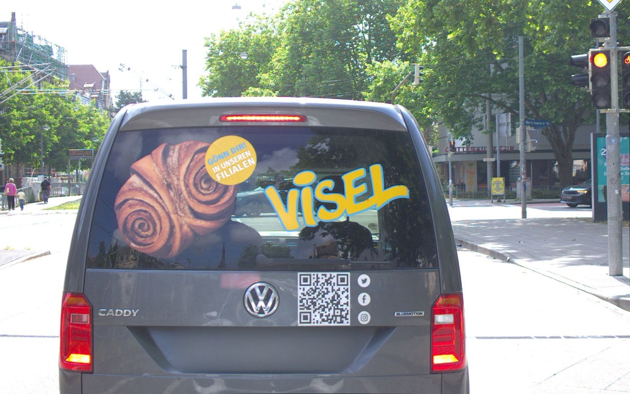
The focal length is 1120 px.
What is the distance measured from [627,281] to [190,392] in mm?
12119

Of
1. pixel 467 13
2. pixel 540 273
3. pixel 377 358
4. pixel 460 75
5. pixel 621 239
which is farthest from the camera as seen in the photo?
pixel 460 75

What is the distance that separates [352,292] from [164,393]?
0.80m

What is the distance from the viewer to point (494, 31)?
3863 centimetres

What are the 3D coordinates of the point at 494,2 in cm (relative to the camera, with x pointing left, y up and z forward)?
(-624, 648, 3855)

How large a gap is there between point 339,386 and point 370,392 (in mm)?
152

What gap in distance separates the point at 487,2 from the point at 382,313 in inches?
1396

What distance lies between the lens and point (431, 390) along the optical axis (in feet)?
14.0

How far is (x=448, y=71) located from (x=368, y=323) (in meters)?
65.7

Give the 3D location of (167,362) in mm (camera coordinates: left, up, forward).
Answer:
(544, -630, 4206)

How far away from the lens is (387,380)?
13.8 ft

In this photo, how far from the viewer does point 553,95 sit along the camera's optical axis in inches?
3007

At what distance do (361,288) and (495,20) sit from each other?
35.3m

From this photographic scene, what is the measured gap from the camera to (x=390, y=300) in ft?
13.8

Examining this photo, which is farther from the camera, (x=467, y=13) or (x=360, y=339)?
(x=467, y=13)

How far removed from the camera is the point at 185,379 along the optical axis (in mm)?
4235

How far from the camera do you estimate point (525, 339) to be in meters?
10.5

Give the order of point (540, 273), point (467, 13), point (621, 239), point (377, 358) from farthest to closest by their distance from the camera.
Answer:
point (467, 13), point (621, 239), point (540, 273), point (377, 358)

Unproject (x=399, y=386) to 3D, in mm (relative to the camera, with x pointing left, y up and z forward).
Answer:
(-325, -721, 4215)

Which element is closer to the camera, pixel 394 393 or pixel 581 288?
pixel 394 393

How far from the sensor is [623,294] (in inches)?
548

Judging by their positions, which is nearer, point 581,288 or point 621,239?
point 581,288

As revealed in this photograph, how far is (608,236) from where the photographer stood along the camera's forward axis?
968 inches
